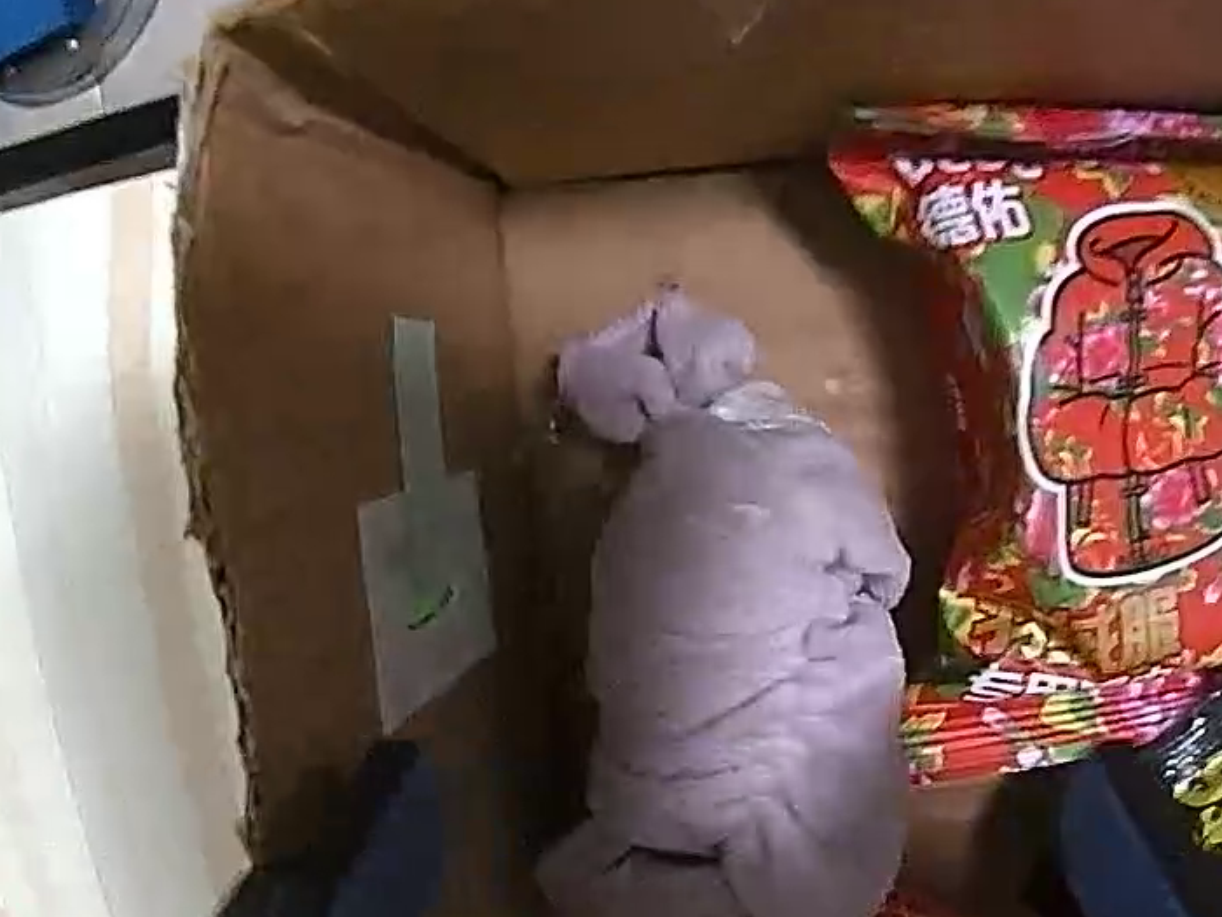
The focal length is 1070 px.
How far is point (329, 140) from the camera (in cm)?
11.4
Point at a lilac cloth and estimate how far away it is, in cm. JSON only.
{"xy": [746, 673], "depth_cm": 15.3}
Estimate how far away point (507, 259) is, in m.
0.185
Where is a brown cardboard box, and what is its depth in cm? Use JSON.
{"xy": [484, 137], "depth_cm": 14.2}
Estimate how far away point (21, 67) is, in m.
0.469
